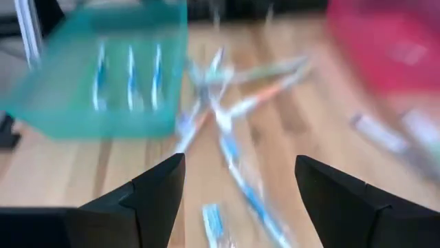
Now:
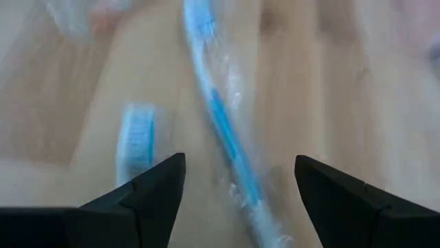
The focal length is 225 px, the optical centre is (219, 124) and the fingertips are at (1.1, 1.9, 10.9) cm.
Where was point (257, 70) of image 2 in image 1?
[260, 163]
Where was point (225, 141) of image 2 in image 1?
[257, 206]
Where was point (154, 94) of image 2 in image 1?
[213, 194]
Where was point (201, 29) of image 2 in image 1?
[229, 150]
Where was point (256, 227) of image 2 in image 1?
out of view
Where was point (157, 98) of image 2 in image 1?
[214, 196]
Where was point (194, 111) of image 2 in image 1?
[235, 196]
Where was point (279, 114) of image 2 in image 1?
[278, 183]
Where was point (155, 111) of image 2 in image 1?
[216, 204]
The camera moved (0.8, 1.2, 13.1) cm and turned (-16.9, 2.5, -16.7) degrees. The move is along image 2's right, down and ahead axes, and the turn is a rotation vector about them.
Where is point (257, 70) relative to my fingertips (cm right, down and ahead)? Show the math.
In image 1: (260, 163)
Lens distortion: small
Without the rotation = (260, 163) rotated by (16.9, -2.5, 16.7) degrees = (246, 106)
Shift in y = 106 − 70 = 36 px
Pixels from centre = 106 − 124 = -18 px
Depth = (focal length × move down − pixels from centre × move ahead) ÷ shift = (225 × 1.2 − (-18) × 13.1) ÷ 36 = (270 − (-235.8)) ÷ 36 = 505.8 ÷ 36 = 14.1 cm
Right of the camera = (x − centre x) × depth ÷ focal length = (257 − 219) × 14.1 ÷ 225 = 2.4 cm
Down from the camera = (y − centre y) × depth ÷ focal length = (70 − 124) × 14.1 ÷ 225 = -3.4 cm
Offset = (right, down, depth) − fingertips = (2.4, -3.4, 14.1) − (1.1, 1.9, 10.9) = (1.3, -5.3, 3.2) cm
Between the fingers? no
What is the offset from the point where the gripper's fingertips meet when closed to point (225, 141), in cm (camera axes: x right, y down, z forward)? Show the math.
In image 1: (257, 206)
Lens distortion: small
Without the rotation = (257, 206) rotated by (16.9, -2.5, 16.7) degrees = (231, 142)
Shift in x = 231 − 225 = 6 px, too small to triangulate
Depth ≈ 12.0 cm
Right of the camera = (x − centre x) × depth ÷ focal length = (225 − 219) × 12.0 ÷ 225 = 0.3 cm
Down from the camera = (y − centre y) × depth ÷ focal length = (141 − 124) × 12.0 ÷ 225 = 0.9 cm
Offset = (right, down, depth) − fingertips = (0.3, 0.9, 12.0) − (1.1, 1.9, 10.9) = (-0.8, -1.0, 1.1) cm
Between the fingers? maybe
